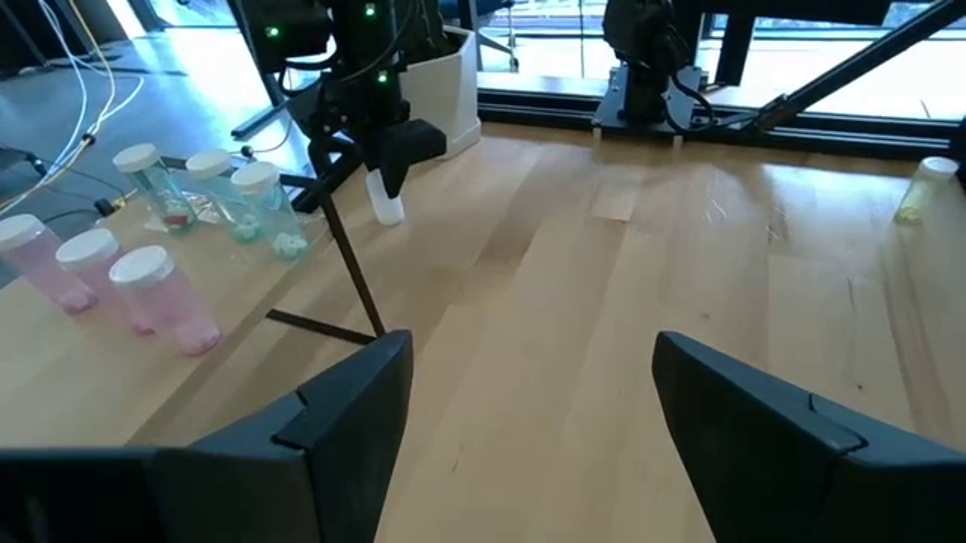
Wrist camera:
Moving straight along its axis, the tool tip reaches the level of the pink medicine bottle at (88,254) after 6 in.
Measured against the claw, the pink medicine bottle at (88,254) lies left.
